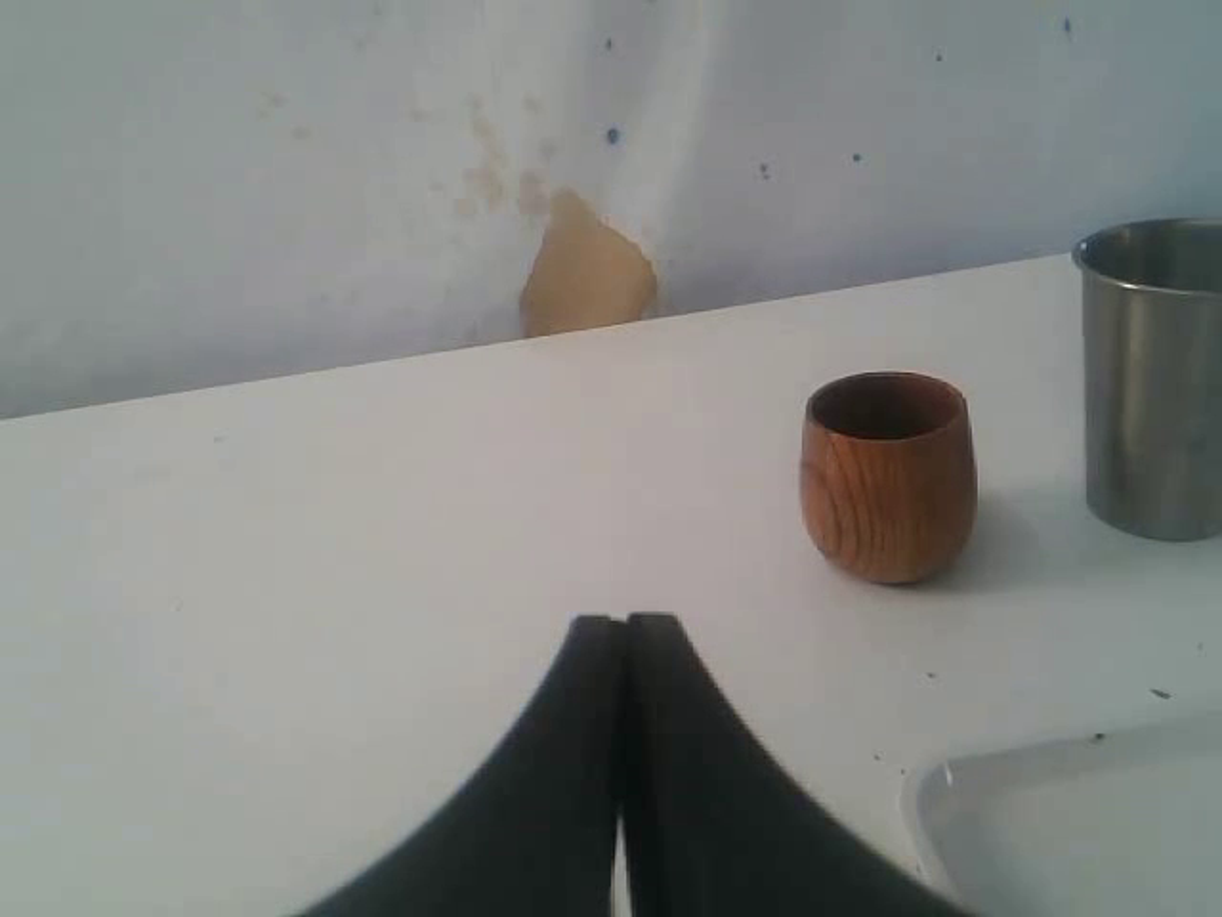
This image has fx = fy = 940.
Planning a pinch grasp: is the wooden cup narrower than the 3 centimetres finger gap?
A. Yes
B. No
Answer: B
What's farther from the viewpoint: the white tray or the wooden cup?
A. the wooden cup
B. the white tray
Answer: A
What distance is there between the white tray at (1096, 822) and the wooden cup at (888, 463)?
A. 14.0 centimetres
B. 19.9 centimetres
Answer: A
